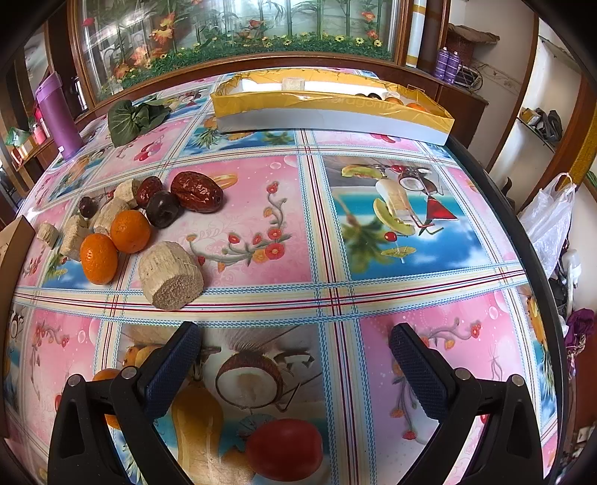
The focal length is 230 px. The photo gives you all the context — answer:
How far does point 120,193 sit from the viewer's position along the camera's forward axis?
14.8cm

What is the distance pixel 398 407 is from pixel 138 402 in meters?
0.115

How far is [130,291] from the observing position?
0.410 ft

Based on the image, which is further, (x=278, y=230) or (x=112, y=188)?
(x=112, y=188)

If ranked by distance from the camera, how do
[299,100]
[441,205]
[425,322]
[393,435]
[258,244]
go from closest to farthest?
[393,435]
[425,322]
[258,244]
[441,205]
[299,100]

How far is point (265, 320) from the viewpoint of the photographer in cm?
11.8

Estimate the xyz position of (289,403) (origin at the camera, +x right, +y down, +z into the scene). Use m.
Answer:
(-0.003, 0.071, 0.095)

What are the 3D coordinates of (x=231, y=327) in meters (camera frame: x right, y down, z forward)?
(-0.034, 0.038, 0.116)

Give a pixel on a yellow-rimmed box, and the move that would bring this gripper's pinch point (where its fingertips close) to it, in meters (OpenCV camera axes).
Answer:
(331,112), offset (0.038, -0.191, 0.077)

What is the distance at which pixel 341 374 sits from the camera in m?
0.102

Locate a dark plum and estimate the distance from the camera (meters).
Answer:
(162, 214), 0.144 meters

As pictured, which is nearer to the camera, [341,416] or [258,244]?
[341,416]

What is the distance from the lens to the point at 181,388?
96 millimetres

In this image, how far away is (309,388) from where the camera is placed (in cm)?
9.9

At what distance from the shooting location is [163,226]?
0.494 ft

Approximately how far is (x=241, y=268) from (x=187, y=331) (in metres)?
0.053

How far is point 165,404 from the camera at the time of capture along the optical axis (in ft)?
0.205

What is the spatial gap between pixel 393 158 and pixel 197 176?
0.184 m

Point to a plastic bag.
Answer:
[548,220]

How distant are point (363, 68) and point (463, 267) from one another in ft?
4.100
